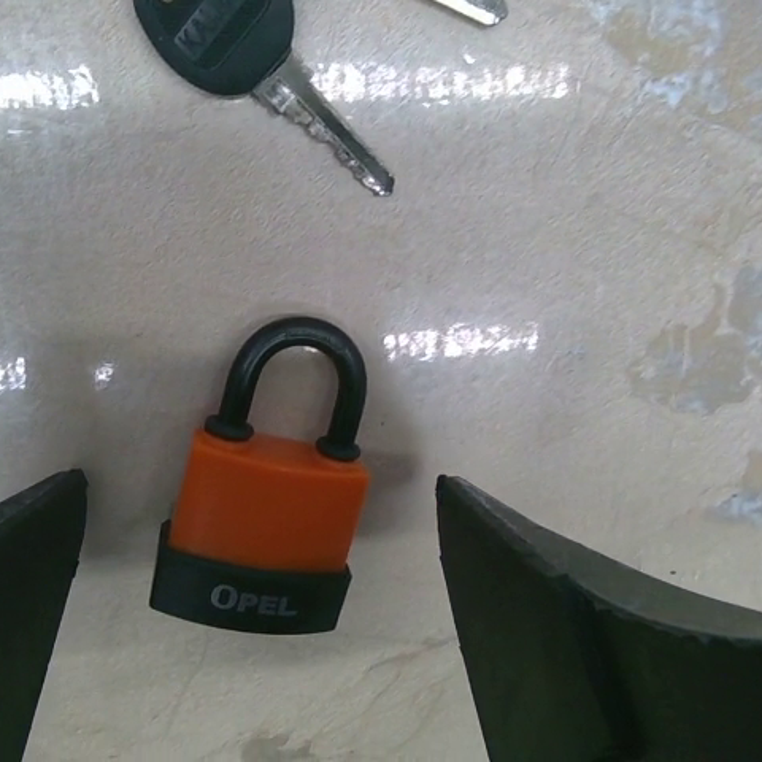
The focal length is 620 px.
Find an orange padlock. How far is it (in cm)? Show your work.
Position in the image: (256, 540)
Edges: (241, 631), (300, 317)
Size in pixels = √((300 − 241)² + (631 − 317)²) = 319 px
True size ≈ 7.3 cm
Distance = focal length × true size ÷ size in pixels = 620 × 7.3 ÷ 319 = 14.2 cm
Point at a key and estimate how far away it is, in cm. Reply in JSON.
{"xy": [227, 46], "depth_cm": 11.6}
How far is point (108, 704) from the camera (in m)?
0.174
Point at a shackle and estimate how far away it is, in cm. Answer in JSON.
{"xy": [291, 332], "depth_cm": 14.0}
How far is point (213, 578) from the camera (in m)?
0.137
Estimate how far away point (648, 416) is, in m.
0.164
